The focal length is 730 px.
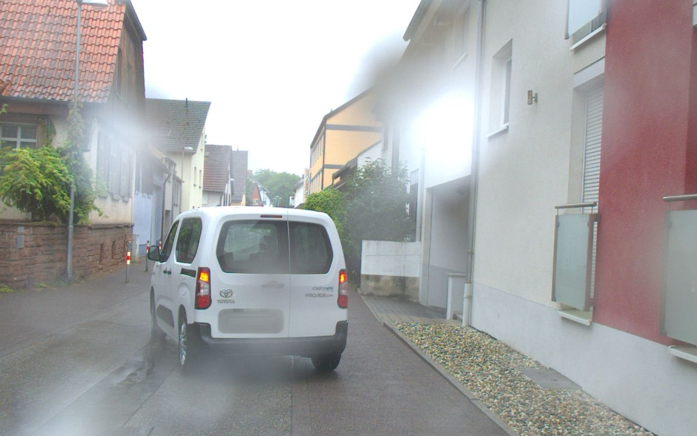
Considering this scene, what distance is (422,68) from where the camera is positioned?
2057cm

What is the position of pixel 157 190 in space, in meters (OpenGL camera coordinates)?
(-10.67, 1.45, -40.35)

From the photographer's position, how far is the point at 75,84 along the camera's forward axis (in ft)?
60.5

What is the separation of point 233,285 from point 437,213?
11716mm

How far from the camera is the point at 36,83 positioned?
59.5ft

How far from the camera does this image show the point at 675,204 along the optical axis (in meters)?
5.98

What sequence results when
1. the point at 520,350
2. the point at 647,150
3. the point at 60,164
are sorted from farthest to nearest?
the point at 60,164 > the point at 520,350 > the point at 647,150

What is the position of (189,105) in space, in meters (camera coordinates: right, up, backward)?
(-12.81, 8.61, -58.56)

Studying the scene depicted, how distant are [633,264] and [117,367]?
544cm

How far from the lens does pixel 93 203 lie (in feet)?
55.5

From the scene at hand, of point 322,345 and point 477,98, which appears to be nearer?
point 322,345

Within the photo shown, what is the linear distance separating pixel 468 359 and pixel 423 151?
33.9ft

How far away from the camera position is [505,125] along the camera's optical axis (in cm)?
1210

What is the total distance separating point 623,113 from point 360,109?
46.9 metres

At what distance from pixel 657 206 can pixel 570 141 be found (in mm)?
2267

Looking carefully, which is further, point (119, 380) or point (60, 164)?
point (60, 164)

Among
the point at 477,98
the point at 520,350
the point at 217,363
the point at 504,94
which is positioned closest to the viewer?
the point at 217,363

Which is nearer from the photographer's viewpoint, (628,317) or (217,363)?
(628,317)

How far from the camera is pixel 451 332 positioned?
1167 centimetres

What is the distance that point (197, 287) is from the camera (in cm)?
727

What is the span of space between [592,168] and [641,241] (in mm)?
1791

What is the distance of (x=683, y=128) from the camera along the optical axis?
591 centimetres

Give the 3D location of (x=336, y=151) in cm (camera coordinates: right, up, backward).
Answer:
(-88, 460, -5337)
